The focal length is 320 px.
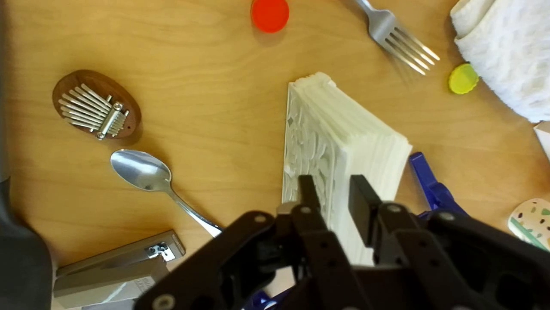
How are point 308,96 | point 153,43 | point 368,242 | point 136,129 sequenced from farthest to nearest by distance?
point 136,129 > point 153,43 > point 308,96 > point 368,242

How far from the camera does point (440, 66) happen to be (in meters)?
0.328

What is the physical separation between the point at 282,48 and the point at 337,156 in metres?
0.161

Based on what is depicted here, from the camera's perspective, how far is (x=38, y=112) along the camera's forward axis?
289 mm

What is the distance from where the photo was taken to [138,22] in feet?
0.884

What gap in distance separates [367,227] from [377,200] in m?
0.013

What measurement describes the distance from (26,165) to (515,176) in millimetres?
566

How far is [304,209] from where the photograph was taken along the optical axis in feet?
0.418

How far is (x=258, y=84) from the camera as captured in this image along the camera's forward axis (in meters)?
0.308

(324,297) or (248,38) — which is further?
(248,38)

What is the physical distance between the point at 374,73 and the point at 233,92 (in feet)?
0.471

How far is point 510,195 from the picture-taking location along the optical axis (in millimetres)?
425

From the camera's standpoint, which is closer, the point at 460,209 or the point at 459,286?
the point at 459,286

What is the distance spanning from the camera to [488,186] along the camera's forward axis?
1.350 feet

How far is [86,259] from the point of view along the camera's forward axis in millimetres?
364

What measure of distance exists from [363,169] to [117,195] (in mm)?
278

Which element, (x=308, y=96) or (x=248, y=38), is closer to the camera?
(x=308, y=96)

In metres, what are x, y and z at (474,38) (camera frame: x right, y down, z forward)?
(0.186, -0.111, 0.296)

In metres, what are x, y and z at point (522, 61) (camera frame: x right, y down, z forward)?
(0.244, -0.095, 0.314)

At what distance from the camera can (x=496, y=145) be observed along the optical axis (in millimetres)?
384

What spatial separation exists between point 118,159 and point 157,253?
0.427ft

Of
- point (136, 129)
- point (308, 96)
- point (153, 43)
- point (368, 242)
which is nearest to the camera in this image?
point (368, 242)

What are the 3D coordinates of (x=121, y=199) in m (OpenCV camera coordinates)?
(-0.168, 0.046, 0.341)
